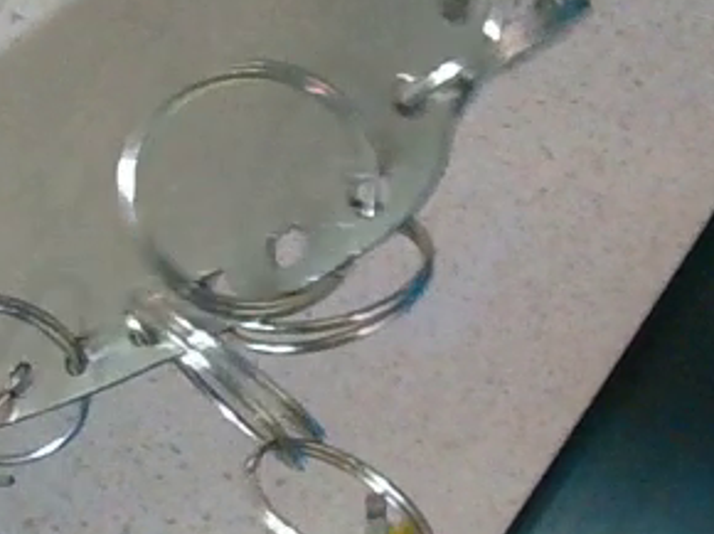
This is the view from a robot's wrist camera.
**Question:** How far away does point (358, 40) sit from the point where this was shot? (in cm) Round it. Just the number.
**Answer:** 34

**Question:** How far away does point (97, 412) sit from the point where this was shot? (in cm) Round it. Just the number.
**Answer:** 34

**Question:** How far away does point (444, 424) sit from the point where this was shot? (in cm) Round it. Just the number.
**Answer:** 49

**Question:** How far away does point (144, 114) sit from the point where this was shot? (in cm) Round it. Just the number.
**Answer:** 30

**Question:** How far away does point (422, 350) sit from the point where this was shot? (in cm) Round it. Just the number.
**Answer:** 45

**Question:** How far away does point (262, 473) sit from the point where this was shot? (in cm) Round it. Just the number.
**Answer:** 41

**Question:** Estimate how far from the lens point (668, 257) is. (in cm) Round it. Just the number.
**Answer:** 56

**Question:** What's the spatial distance between point (358, 40) and point (668, 257)? (in cm) Round it. Just the number.
**Answer:** 30

